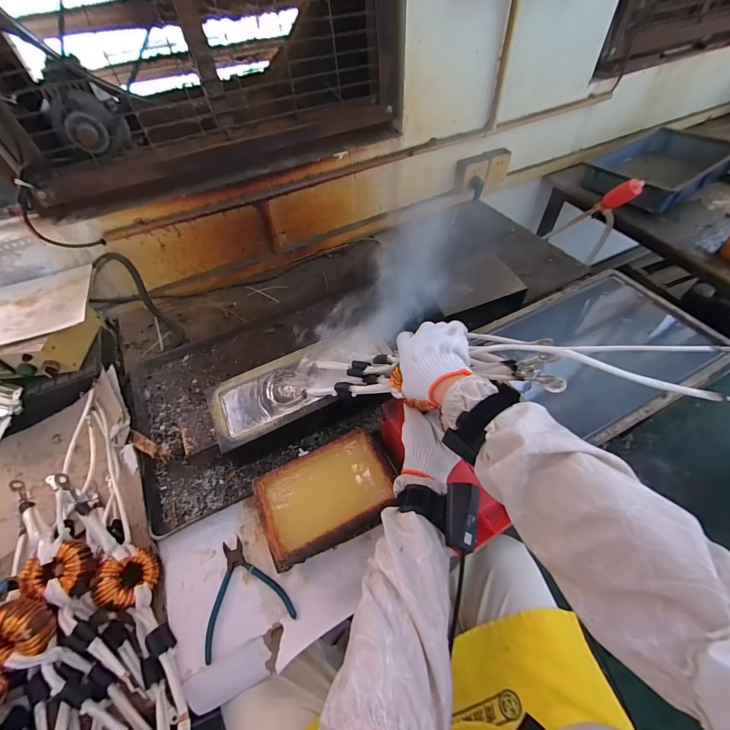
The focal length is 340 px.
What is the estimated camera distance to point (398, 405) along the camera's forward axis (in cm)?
53.2

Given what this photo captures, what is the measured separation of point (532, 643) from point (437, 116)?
1156mm

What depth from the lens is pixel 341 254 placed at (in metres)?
0.98

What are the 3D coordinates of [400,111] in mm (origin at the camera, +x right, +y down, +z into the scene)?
(91, -651, 879)

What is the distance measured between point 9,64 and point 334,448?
102.7 cm

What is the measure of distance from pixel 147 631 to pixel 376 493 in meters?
0.37

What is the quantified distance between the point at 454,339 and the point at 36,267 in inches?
36.25

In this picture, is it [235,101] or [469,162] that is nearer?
[235,101]

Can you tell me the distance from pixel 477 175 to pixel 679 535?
112.6 centimetres

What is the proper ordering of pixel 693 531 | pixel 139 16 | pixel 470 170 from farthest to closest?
pixel 470 170, pixel 139 16, pixel 693 531

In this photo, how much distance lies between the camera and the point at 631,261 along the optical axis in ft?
6.63

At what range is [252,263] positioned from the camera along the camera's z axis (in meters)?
0.99

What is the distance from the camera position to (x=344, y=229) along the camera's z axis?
103.2 cm

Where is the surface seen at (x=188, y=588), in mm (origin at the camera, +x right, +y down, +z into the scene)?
(-263, 334, 512)

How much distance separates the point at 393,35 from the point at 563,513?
38.34 inches

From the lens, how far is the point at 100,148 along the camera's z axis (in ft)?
2.32

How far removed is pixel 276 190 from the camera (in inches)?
34.15

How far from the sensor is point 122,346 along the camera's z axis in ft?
2.75

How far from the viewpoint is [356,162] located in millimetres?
909

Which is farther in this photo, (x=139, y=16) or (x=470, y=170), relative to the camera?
(x=470, y=170)

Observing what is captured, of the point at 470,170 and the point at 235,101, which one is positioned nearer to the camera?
the point at 235,101

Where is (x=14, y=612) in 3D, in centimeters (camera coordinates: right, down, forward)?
(-44.1, 31.2, 43.1)

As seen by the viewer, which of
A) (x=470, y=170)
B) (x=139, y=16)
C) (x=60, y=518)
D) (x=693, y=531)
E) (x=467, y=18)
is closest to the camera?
(x=693, y=531)
